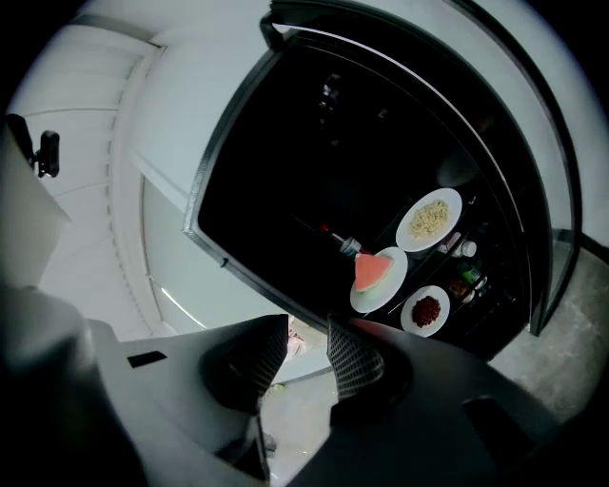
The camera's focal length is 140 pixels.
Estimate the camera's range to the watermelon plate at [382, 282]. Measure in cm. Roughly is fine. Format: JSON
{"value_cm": 25}
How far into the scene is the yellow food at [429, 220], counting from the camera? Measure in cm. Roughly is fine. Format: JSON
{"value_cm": 21}
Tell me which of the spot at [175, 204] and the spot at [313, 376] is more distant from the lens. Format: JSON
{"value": "spot at [313, 376]"}
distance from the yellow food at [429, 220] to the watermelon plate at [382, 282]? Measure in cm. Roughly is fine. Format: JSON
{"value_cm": 14}
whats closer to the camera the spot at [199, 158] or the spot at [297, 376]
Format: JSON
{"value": "spot at [199, 158]"}
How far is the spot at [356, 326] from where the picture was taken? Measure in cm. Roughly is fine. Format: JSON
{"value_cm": 8}
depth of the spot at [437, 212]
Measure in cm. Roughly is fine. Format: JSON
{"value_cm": 20}
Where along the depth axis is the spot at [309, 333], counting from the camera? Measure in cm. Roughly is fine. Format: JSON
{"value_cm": 75}
